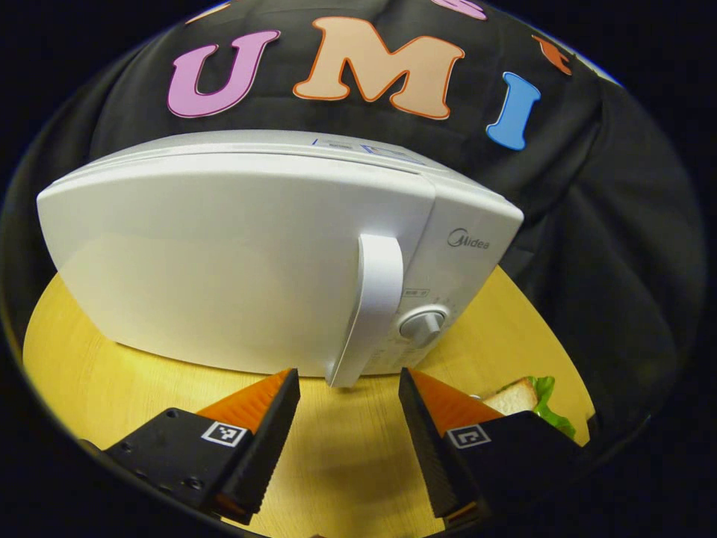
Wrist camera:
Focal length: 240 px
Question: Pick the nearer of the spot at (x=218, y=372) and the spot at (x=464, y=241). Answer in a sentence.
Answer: The spot at (x=464, y=241) is closer to the camera.

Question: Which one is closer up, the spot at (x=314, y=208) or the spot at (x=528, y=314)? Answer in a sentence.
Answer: The closer one is the spot at (x=314, y=208).

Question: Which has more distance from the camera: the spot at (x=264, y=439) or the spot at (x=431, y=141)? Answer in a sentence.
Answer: It's the spot at (x=431, y=141).

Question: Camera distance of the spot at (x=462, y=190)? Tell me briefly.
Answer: Around 0.113 m.

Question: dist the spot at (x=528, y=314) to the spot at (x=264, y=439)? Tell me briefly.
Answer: Straight line: 0.514 m.

